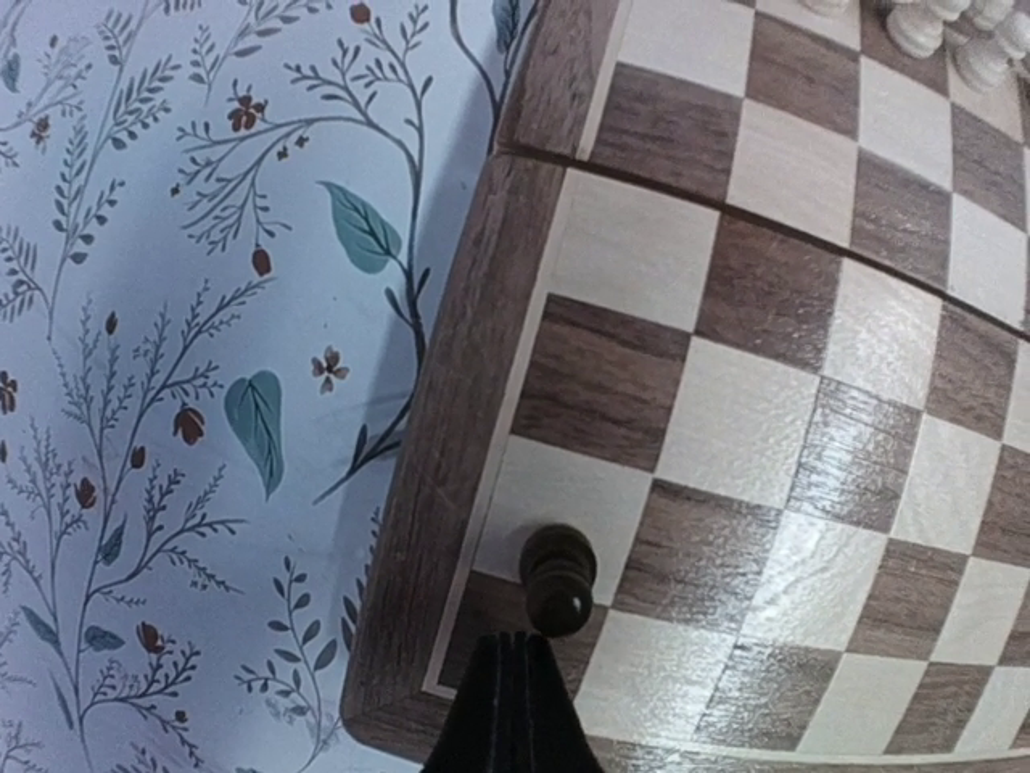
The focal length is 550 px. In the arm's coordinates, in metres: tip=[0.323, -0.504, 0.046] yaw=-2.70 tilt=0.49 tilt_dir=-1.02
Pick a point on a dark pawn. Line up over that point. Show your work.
Dark pawn: pixel (559, 577)
Where the gripper would land: (516, 625)
Error right in the image: about 0.008 m
Error up in the image: about 0.017 m
Image right, in the arm's axes = (cos(yaw), sin(yaw)) = (cos(-2.70), sin(-2.70)) = (-0.904, -0.427)
Image up, in the arm's axes = (-sin(yaw), cos(yaw)) = (0.427, -0.904)
Move = error right * image right + error up * image up = 0.008 * (-0.904, -0.427) + 0.017 * (0.427, -0.904) = (0.000, -0.019) m
New position = tip + move = (0.323, -0.504) + (0.000, -0.019) = (0.323, -0.523) m
Length of the move = sqrt(0.000^2 + (-0.019)^2) = 0.019 m
Lined up to begin with (within 0.02 m)? 0.019 < 0.02, so yes
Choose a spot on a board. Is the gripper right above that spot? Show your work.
Board: pixel (757, 308)
Where the gripper would land: (516, 625)
Error right in the image: about 0.050 m
Error up in the image: about 0.067 m
Image right, in the arm's axes = (cos(yaw), sin(yaw)) = (cos(-2.70), sin(-2.70)) = (-0.904, -0.427)
Image up, in the arm's axes = (-sin(yaw), cos(yaw)) = (0.427, -0.904)
Move = error right * image right + error up * image up = 0.050 * (-0.904, -0.427) + 0.067 * (0.427, -0.904) = (-0.017, -0.082) m
New position = tip + move = (0.323, -0.504) + (-0.017, -0.082) = (0.306, -0.586) m
Length of the move = sqrt((-0.017)^2 + (-0.082)^2) = 0.084 m
Lined up (within 0.02 m)? 0.084 >= 0.02, so no
